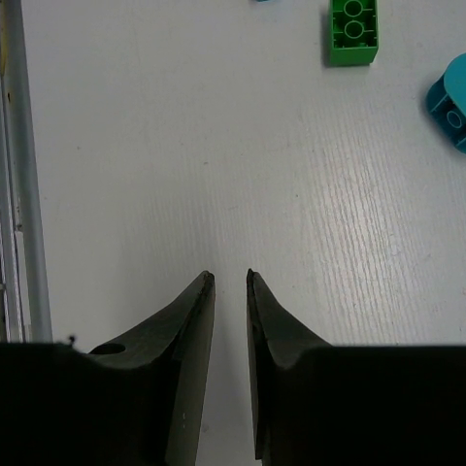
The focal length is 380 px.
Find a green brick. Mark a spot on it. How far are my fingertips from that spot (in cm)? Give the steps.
Where the fingertips would meet: at (229, 281), depth ≈ 14.9 cm
Green brick: at (354, 41), depth ≈ 26.5 cm
Forward = object depth − fingertip depth = 26.5 − 14.9 = 11.6 cm
Right of the fingertips ≈ 8.3 cm
Down from the fingertips ≈ -15.5 cm
Straight-line distance = √(forward² + right² + down²) = √(11.6² + 8.3² + (-15.5)²) = 21.1 cm
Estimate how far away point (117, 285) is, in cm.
28.1
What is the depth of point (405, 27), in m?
0.280
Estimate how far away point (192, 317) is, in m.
0.097
